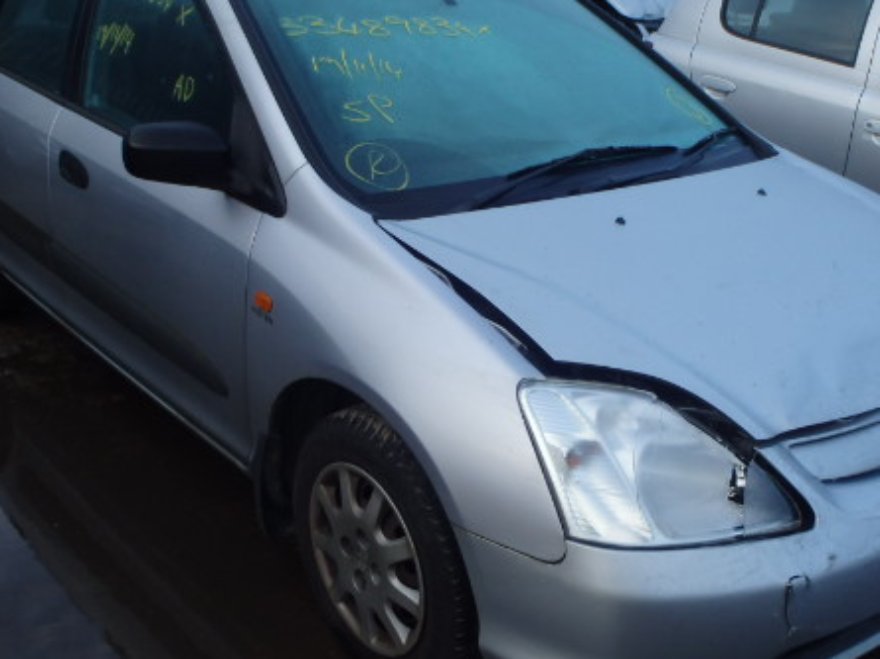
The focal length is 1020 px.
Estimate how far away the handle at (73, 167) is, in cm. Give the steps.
Edge pixels: (57, 156), (88, 186)
True size ≈ 11.8 cm
Apparent size = √((88 - 57)² + (186 - 156)²) = 43 px
Distance = focal length × true size / apparent size = 1020 × 11.8 / 43 = 279.9 cm
